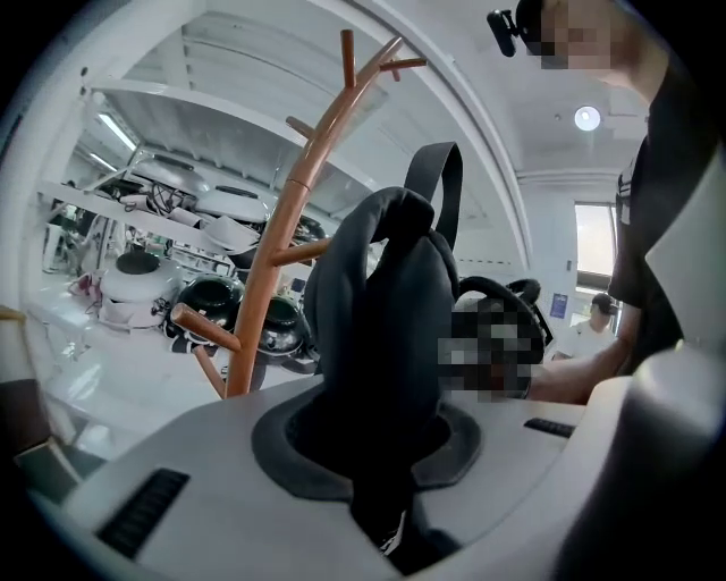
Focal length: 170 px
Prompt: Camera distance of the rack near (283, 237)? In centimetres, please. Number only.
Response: 17.9

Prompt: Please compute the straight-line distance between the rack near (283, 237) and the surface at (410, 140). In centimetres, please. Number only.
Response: 189.2

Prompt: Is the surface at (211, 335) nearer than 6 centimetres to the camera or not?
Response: no

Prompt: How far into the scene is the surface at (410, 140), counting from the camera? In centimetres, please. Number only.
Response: 133.3

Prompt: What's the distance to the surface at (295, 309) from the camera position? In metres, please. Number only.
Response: 0.820

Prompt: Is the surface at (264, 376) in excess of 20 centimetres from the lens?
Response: yes

